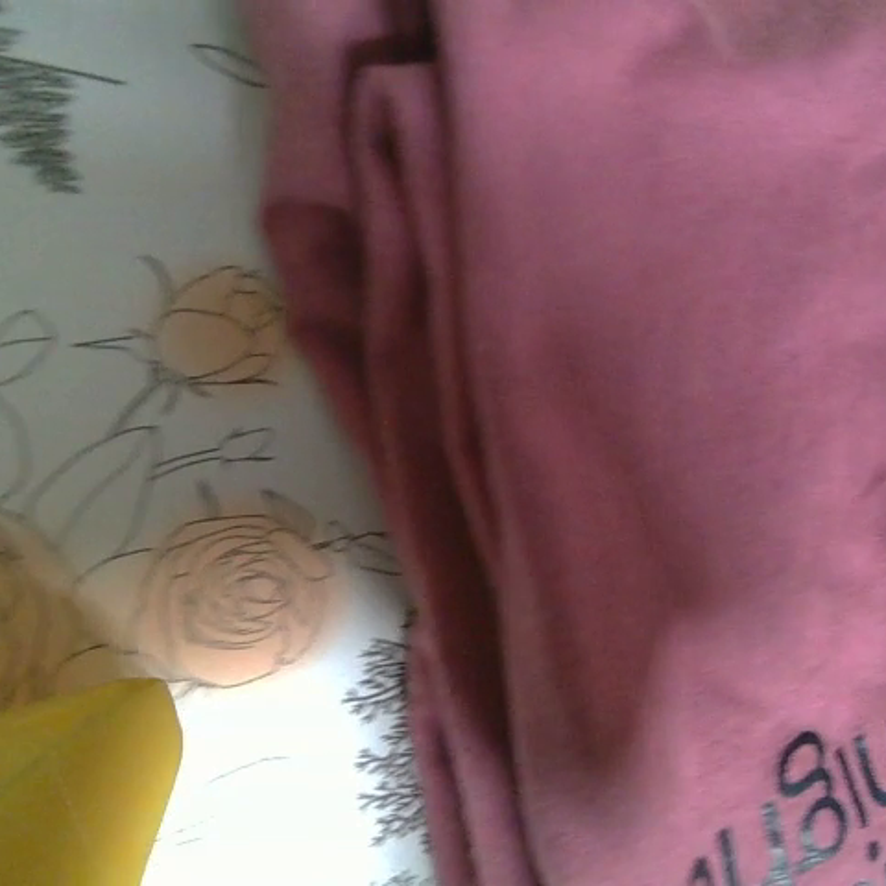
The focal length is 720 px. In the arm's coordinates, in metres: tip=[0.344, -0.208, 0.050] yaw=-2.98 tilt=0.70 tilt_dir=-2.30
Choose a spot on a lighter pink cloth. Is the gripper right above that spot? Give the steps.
Lighter pink cloth: pixel (665, 285)
Spot straight below the gripper: (458, 662)
Error right in the picture ≈ 0.028 m
Error up in the picture ≈ 0.057 m
Picture right, in the arm's axes = (cos(yaw), sin(yaw)) = (cos(-2.98), sin(-2.98)) = (-0.987, -0.161)
Picture up, in the arm's axes = (-sin(yaw), cos(yaw)) = (0.161, -0.987)
Move = error right × picture right + error up × picture up = 0.028 × (-0.987, -0.161) + 0.057 × (0.161, -0.987) = (-0.018, -0.061) m
Target = tip + move = (0.344, -0.208) + (-0.018, -0.061) = (0.326, -0.269) m
Length of the move = √((-0.018)² + (-0.061)²) = 0.064 m
Lined up (within 0.02 m)? 0.064 ≥ 0.02, so no
